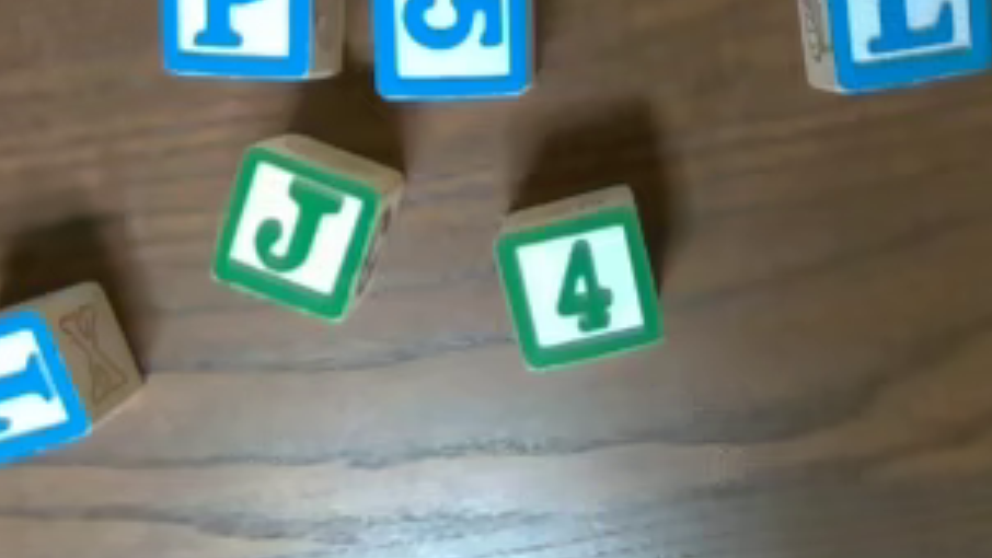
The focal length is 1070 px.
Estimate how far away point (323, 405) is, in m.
0.26
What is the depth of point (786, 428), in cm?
25.8
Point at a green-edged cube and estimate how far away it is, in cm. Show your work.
Position in the image: (316, 198)
Edges: (278, 300), (332, 149)
Size in pixels = √((332 - 278)² + (300 - 149)²) = 160 px
Actual size ≈ 3.4 cm
Depth = focal length × actual size / size in pixels = 1070 × 3.4 / 160 = 22.7 cm
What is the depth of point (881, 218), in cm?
24.3
